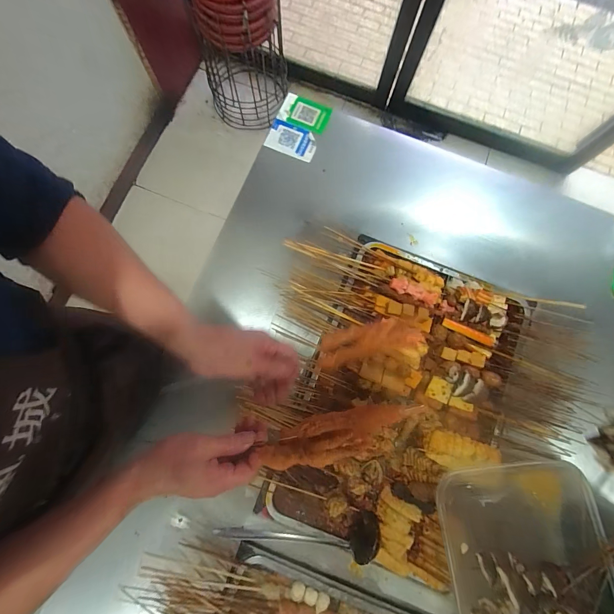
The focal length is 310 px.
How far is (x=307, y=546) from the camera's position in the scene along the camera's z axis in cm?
60.2

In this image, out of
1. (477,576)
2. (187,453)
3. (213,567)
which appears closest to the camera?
(187,453)

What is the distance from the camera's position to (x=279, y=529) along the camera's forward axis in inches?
23.68

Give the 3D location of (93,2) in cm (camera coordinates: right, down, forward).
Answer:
(-69.4, -98.9, 101.6)

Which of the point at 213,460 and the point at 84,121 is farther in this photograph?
the point at 84,121

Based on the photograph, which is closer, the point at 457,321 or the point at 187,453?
the point at 187,453

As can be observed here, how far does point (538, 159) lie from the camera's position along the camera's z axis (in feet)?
5.53

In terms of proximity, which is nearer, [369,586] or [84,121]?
[369,586]

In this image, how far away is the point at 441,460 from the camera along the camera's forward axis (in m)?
0.56

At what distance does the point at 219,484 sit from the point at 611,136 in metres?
2.05

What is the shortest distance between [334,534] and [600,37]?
1842 mm

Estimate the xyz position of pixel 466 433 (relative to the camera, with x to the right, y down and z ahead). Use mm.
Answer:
(318, 251, 622)

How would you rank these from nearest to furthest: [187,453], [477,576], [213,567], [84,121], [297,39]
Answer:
1. [187,453]
2. [477,576]
3. [213,567]
4. [84,121]
5. [297,39]

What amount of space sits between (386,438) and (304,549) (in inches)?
10.39

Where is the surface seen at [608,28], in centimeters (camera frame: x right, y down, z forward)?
(108.9, -100.5, 112.9)

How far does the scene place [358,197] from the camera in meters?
1.60

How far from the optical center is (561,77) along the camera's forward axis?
1.95 metres

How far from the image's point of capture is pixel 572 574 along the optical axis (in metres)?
0.47

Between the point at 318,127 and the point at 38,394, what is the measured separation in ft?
2.57

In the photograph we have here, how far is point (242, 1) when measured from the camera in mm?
1164

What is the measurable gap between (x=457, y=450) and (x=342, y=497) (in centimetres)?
22.8

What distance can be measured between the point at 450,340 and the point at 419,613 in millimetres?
520

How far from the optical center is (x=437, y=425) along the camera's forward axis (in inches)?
24.70
